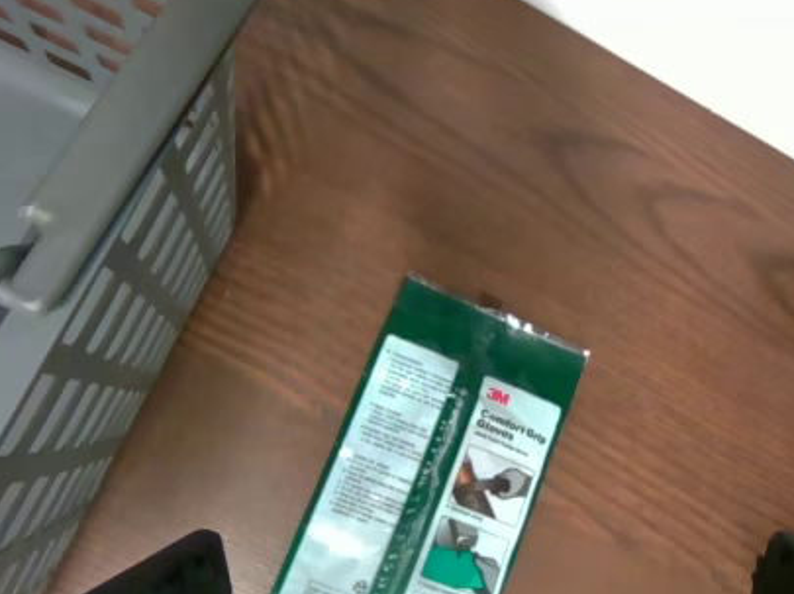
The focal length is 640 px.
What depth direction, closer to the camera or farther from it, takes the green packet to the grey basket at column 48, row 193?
closer
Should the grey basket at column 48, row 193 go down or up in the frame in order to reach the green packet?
down
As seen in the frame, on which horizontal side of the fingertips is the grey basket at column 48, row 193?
left
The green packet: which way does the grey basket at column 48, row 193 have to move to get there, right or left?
right
